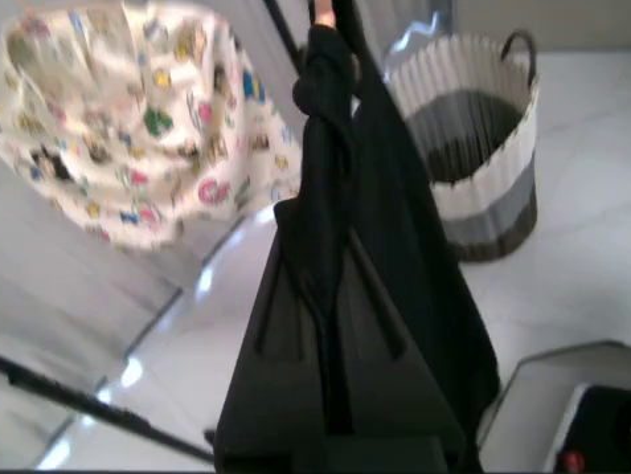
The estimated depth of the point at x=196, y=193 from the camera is 67.0 centimetres.
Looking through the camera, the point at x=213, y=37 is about 51.0 centimetres away.
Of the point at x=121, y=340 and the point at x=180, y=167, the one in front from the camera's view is the point at x=180, y=167.
